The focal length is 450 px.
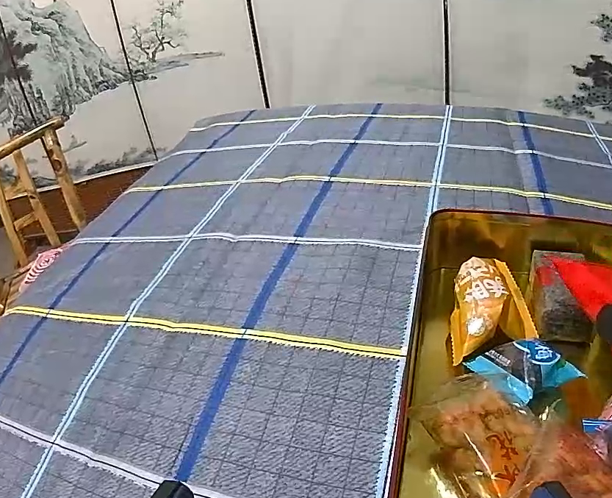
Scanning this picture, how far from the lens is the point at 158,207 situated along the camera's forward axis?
1.576 ft

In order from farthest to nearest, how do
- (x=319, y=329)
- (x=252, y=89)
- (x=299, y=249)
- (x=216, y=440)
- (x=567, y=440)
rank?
1. (x=252, y=89)
2. (x=299, y=249)
3. (x=319, y=329)
4. (x=216, y=440)
5. (x=567, y=440)

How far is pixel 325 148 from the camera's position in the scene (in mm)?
533

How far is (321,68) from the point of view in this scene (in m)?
1.17

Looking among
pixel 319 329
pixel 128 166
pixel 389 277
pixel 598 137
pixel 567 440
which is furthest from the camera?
pixel 128 166

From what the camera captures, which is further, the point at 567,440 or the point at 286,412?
the point at 286,412

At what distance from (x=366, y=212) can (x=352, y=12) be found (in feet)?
2.90

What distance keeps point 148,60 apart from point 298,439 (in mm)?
1412

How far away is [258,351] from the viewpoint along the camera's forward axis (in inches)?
10.61

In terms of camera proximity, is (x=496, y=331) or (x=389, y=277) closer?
(x=496, y=331)

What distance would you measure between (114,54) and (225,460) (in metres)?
1.50

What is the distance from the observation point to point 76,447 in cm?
23.0

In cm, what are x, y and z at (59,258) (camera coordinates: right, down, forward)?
(-26.5, -0.4, 43.9)

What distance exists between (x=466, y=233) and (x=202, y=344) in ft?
0.61

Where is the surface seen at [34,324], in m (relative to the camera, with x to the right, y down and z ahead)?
(-0.243, 0.051, 0.349)

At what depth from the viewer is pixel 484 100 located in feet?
3.51

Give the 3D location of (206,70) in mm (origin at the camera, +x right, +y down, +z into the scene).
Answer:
(-305, -549, 1276)

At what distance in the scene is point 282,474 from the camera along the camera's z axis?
7.74 inches

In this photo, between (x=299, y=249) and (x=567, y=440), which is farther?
(x=299, y=249)

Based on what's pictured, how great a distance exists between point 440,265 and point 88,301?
285 mm

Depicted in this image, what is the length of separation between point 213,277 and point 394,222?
0.499ft

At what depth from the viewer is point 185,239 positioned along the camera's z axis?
1.334 feet

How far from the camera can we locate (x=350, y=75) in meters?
1.15
